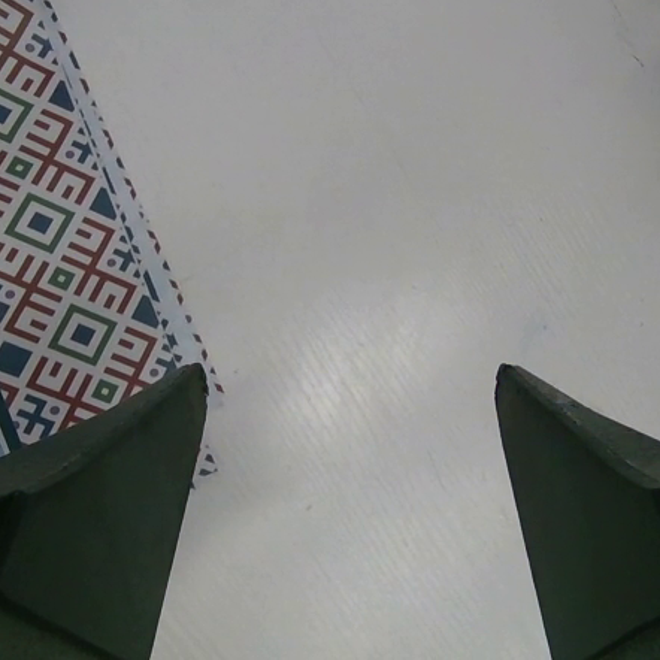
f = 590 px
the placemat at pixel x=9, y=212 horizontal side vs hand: Left
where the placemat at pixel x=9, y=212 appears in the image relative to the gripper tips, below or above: Above
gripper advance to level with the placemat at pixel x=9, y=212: 14.3 centimeters
